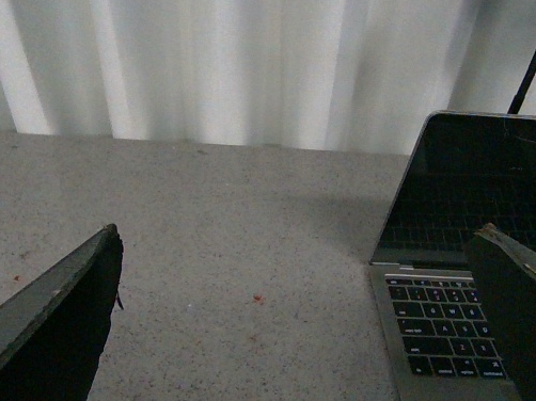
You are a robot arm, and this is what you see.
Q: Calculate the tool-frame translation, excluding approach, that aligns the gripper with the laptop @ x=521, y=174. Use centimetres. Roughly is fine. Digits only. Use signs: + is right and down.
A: (21, 12)
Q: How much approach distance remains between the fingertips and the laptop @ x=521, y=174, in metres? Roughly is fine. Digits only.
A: 0.21
